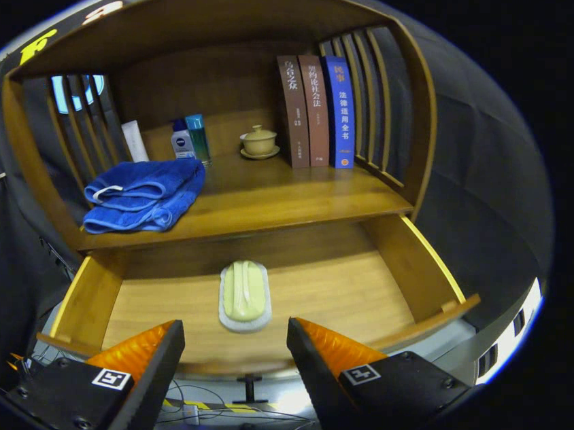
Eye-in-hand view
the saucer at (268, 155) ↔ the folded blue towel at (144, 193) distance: 29 centimeters
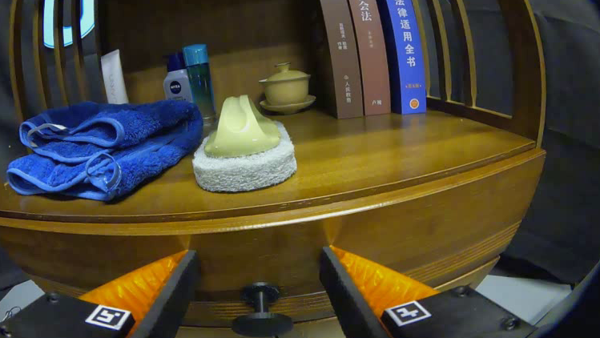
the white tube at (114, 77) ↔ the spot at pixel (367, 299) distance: 46 centimeters
